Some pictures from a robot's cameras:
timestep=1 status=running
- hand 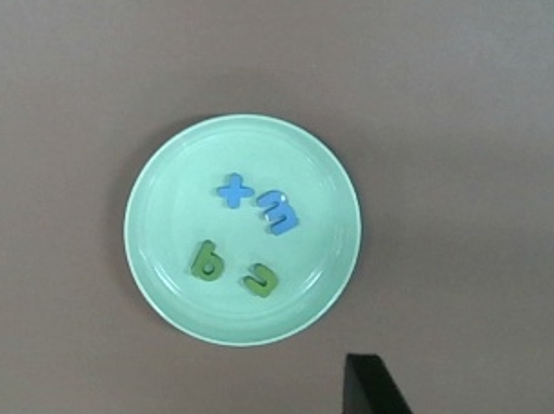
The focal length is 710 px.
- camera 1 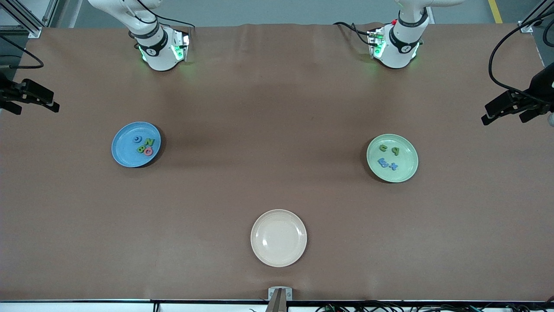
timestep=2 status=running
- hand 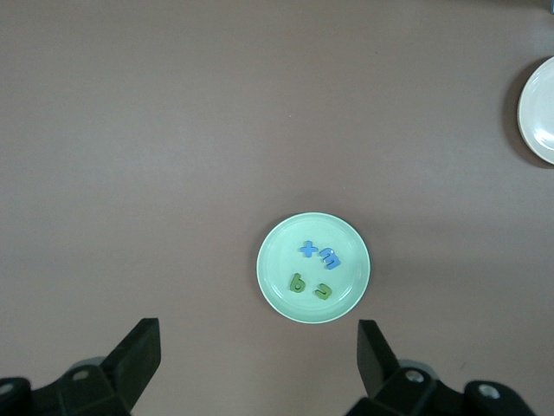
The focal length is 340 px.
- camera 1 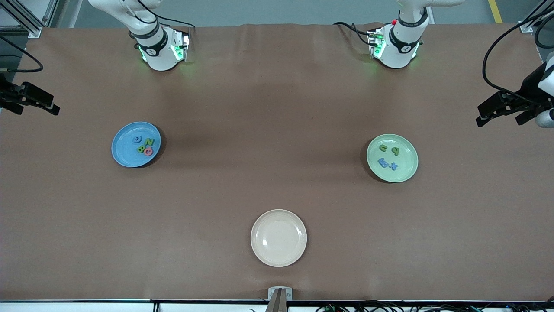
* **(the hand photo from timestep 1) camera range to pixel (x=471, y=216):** 66cm
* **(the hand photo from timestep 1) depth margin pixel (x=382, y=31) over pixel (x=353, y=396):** 46cm
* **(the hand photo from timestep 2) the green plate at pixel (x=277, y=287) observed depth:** 62cm
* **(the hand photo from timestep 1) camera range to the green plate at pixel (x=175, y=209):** 61cm
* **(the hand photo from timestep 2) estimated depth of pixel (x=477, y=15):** 59cm
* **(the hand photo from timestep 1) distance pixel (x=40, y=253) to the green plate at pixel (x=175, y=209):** 12cm
